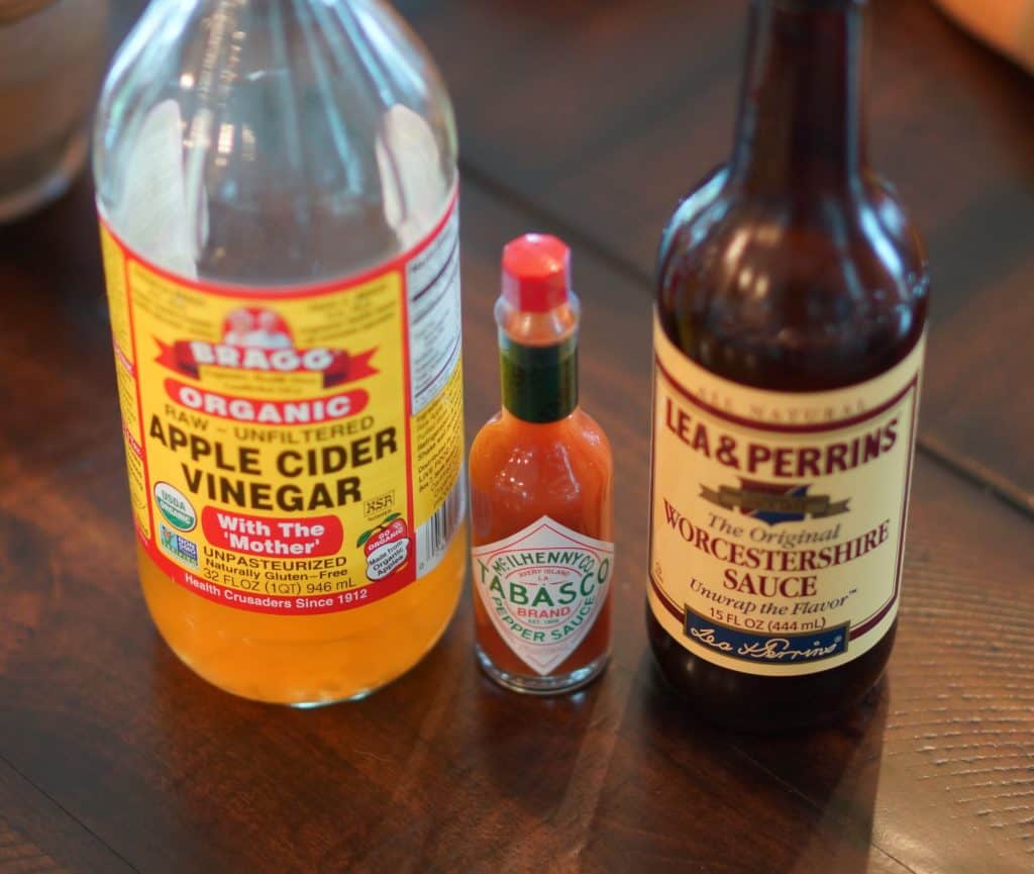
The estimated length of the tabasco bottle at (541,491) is 13 cm.
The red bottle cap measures 2 cm across.
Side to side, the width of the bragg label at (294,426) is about 10 cm.
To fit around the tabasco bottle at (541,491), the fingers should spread 4 cm.
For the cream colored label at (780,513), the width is 7 cm.
